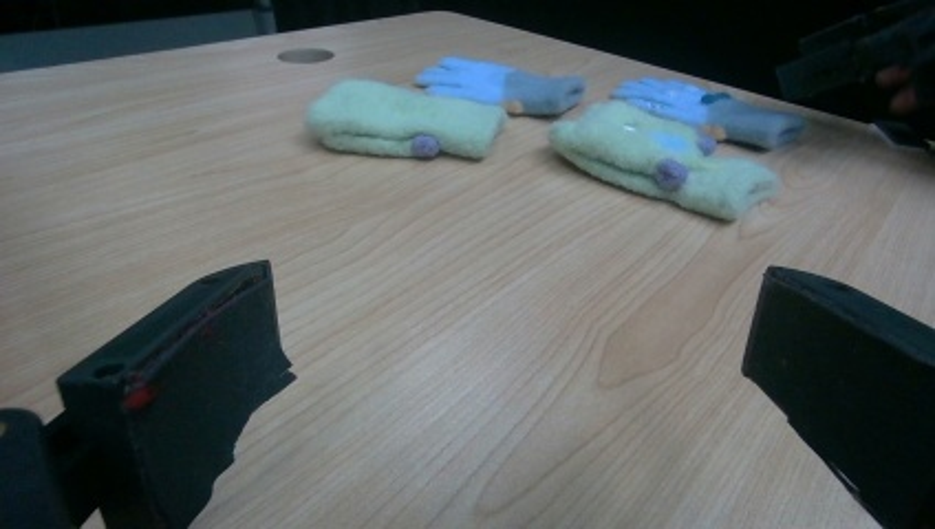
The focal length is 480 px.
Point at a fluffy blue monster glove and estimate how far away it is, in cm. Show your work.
Pixel: (488, 82)
Opposite edges: (418, 75), (579, 100)
Size in pixels = √((579 − 418)² + (100 − 75)²) = 163 px
Real size ≈ 13.0 cm
Depth = focal length × real size / size in pixels = 480 × 13.0 / 163 = 38.3 cm
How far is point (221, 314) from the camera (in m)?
0.07
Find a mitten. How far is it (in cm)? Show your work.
Pixel: (375, 117)
Opposite edges: (309, 110), (498, 133)
Size in pixels = √((498 − 309)² + (133 − 110)²) = 190 px
Real size ≈ 10.9 cm
Depth = focal length × real size / size in pixels = 480 × 10.9 / 190 = 27.5 cm
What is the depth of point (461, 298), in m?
0.19
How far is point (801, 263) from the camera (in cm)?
21.9
